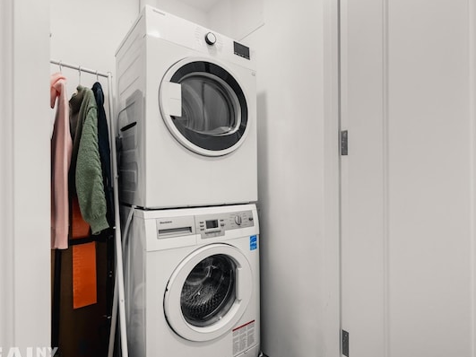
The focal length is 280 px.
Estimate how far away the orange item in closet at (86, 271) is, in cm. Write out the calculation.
Edges: (84, 243), (85, 306)
Physical span: about 33.1 cm
Apparent span = sqrt((85 - 84)^2 + (306 - 243)^2) = 63 px
Distance = focal length * physical span / apparent span = 280 * 33.1 / 63 = 147.1 cm
